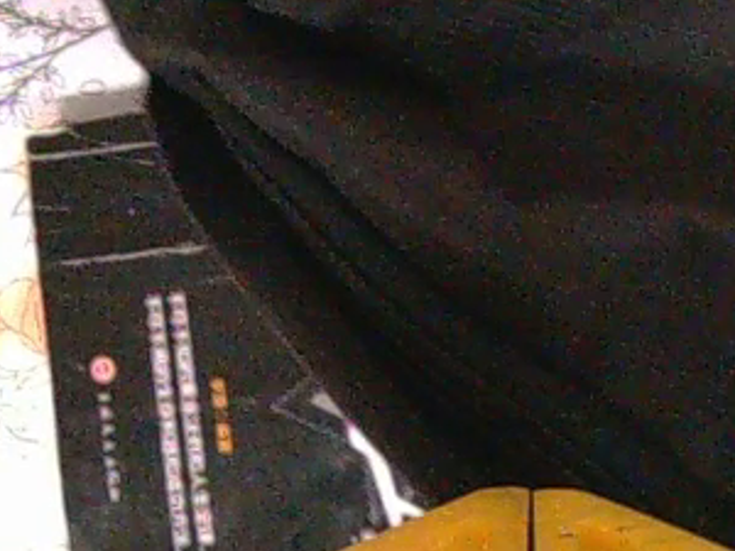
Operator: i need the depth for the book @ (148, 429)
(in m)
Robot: 0.239 meters
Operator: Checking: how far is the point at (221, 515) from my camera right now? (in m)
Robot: 0.235 meters
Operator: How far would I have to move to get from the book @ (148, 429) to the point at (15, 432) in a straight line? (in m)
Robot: 0.048 meters
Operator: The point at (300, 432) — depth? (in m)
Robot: 0.229 meters
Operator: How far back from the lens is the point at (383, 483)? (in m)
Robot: 0.225 meters
